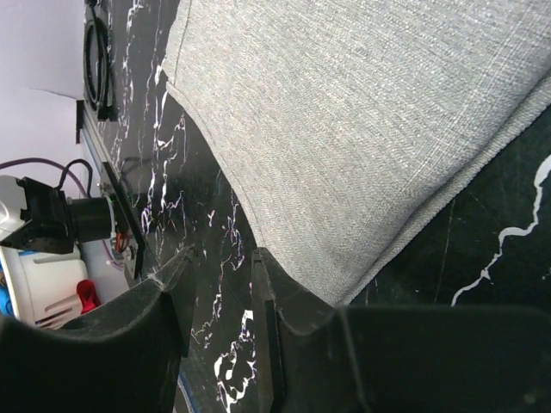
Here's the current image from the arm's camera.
point (531, 226) camera range = 12.0 centimeters.
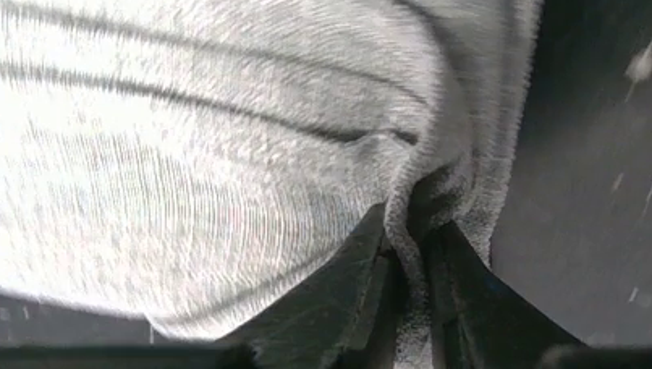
point (599, 185) camera range = 13.7 centimeters.
